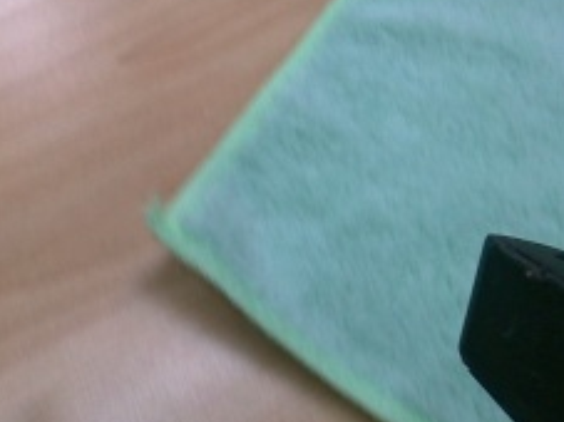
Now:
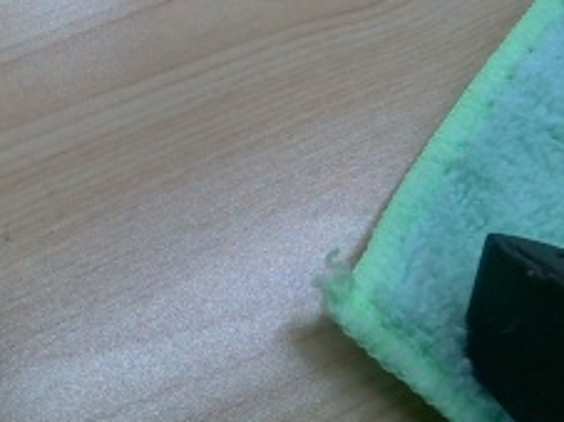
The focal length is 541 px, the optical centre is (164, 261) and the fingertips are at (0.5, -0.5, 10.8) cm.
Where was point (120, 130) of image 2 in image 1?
[19, 157]
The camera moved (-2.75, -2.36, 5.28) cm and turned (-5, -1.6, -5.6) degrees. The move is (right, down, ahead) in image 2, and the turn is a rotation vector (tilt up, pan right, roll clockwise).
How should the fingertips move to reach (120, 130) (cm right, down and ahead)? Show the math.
Same point in image 1: (19, 157)
Lens distortion: small
With the camera's turn undone = (19, 157) rotated by (5, 1.6, 5.6) degrees = (45, 95)
Disparity in x = 45 − 120 = -75 px
Pixels from centre = 45 − 164 = -119 px
Depth = (focal length × move right − pixels from centre × move ahead) ÷ disparity = (541 × (-2.75) − (-119) × 5.28) ÷ (-75) = (-1487.75 − (-628.32)) ÷ (-75) = -859.43 ÷ (-75) = 11.5 cm
Right of the camera = (x − centre x) × depth ÷ focal length = (120 − 164) × 11.5 ÷ 541 = -0.9 cm
Down from the camera = (y − centre y) × depth ÷ focal length = (130 − 261) × 11.5 ÷ 541 = -2.8 cm
From the fingertips = (right, down, depth) − fingertips = (-0.9, -2.8, 11.5) − (0.5, -0.5, 10.8) = (-1.4, -2.3, 0.7) cm
Between the fingers? no
